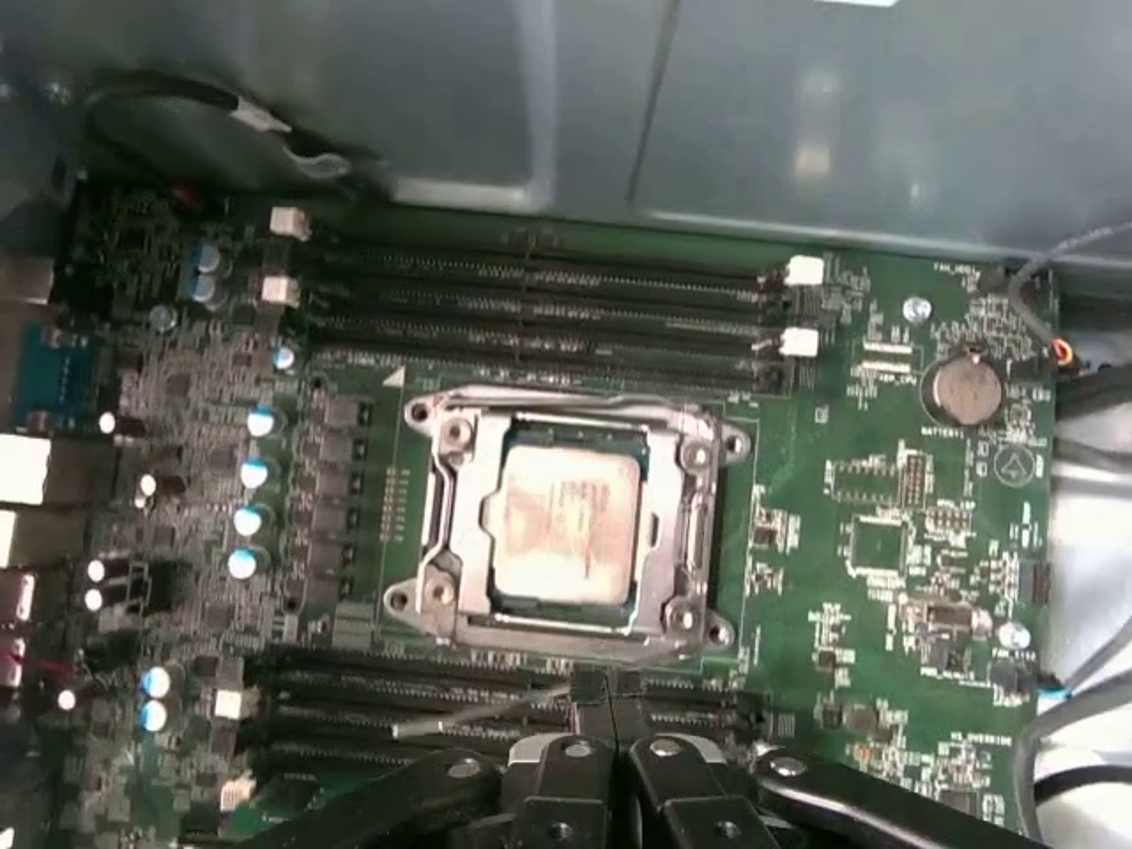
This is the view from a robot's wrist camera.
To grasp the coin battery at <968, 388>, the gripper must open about 2.3 cm.
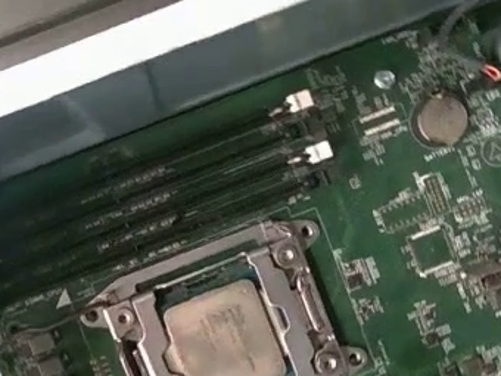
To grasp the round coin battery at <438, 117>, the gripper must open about 2.2 cm.
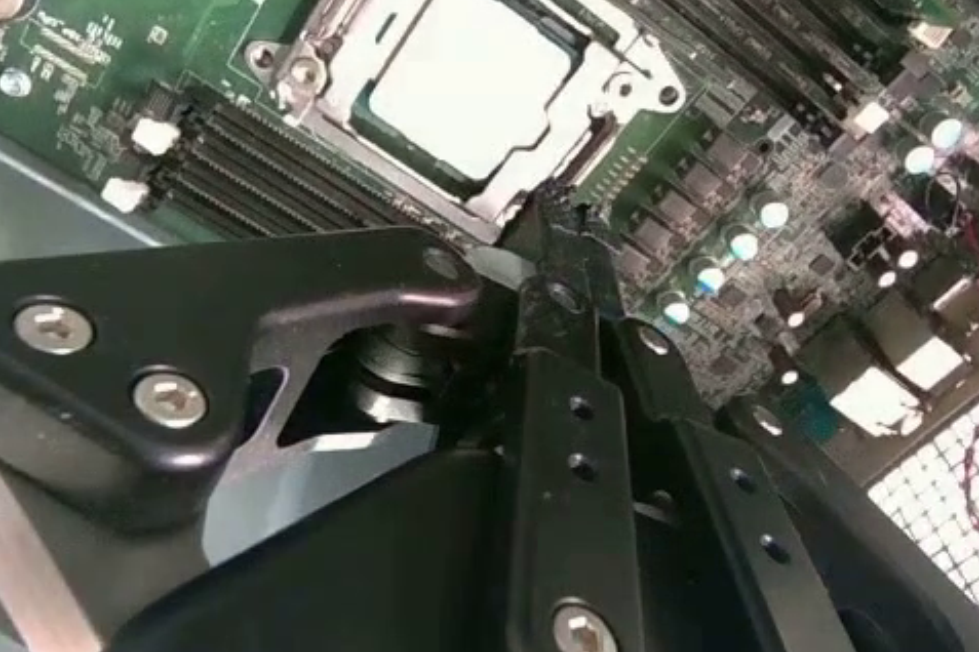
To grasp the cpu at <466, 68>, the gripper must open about 4.2 cm.
